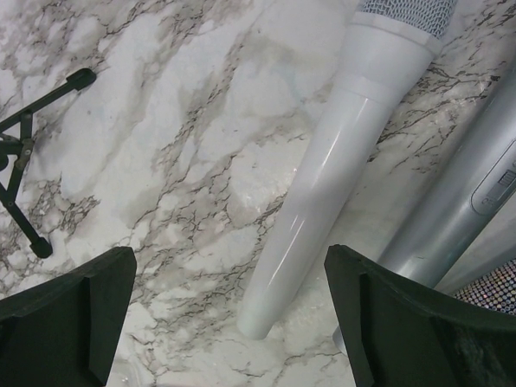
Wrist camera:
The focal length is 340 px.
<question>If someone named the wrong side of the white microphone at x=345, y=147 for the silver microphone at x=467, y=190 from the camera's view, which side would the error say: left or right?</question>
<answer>left</answer>
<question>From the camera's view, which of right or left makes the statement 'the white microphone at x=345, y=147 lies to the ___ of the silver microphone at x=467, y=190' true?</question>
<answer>left</answer>
